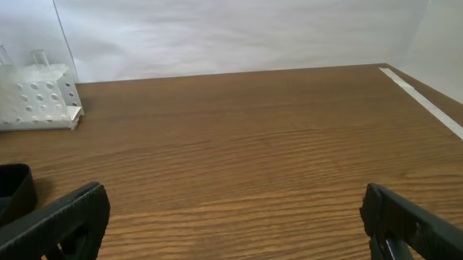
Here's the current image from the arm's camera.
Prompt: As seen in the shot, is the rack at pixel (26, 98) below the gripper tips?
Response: No.

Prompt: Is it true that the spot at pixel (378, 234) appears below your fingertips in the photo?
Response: Yes.

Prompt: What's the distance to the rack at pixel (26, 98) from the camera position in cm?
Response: Somewhere near 39.8 centimeters.

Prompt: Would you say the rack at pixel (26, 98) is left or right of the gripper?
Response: Pretty sure it's left.

